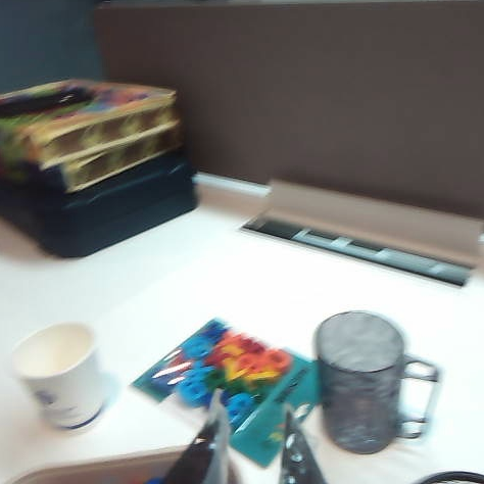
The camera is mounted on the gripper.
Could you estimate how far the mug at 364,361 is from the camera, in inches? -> The camera is 14.5 in from the mug at 364,361.
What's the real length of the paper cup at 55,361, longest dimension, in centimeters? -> Approximately 9.4 cm.
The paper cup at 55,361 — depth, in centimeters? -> The depth is 44.9 cm.
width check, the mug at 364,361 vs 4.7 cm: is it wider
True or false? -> true
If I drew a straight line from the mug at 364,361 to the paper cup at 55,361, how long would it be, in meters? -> Estimated: 0.297 m.
